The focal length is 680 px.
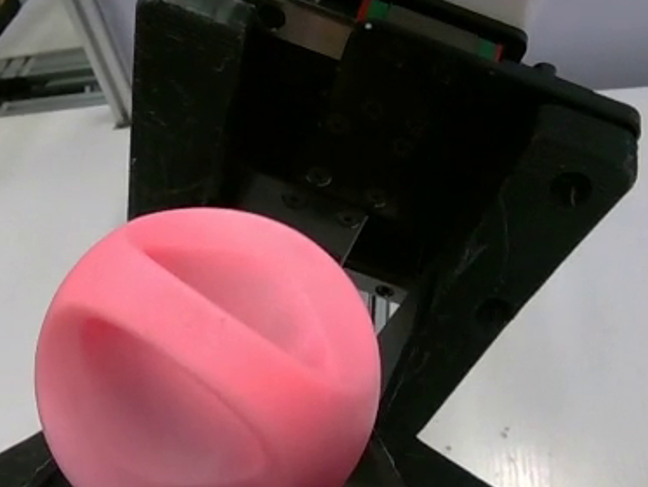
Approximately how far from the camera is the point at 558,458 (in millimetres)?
452

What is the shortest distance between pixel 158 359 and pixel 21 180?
0.790 meters

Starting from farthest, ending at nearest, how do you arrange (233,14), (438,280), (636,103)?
1. (636,103)
2. (438,280)
3. (233,14)

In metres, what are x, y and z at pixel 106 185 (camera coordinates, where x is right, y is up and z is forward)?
(-0.240, 0.064, 0.742)

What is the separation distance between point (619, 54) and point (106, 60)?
54.4 cm

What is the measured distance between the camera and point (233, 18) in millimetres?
132

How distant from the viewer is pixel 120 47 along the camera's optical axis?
0.769 m

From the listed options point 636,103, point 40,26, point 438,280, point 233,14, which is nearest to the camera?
point 233,14

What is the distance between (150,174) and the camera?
0.495 ft

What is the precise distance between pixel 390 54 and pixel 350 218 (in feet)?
0.161

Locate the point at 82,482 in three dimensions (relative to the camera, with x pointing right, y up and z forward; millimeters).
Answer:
(-27, -27, 72)

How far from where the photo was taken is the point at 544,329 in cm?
52.7

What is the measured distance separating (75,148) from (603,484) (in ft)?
2.158

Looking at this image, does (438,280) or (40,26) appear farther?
(40,26)

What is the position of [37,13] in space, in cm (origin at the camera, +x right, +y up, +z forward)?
(-47.1, 37.7, 111.1)

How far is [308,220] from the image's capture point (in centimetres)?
18.2

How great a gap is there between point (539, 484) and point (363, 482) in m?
0.374

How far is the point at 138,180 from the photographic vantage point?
0.498 ft

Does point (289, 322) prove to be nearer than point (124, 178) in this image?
Yes

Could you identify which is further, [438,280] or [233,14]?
[438,280]

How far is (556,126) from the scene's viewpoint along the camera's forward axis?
0.441ft

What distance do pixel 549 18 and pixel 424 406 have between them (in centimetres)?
65.2

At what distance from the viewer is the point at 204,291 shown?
8.0 cm
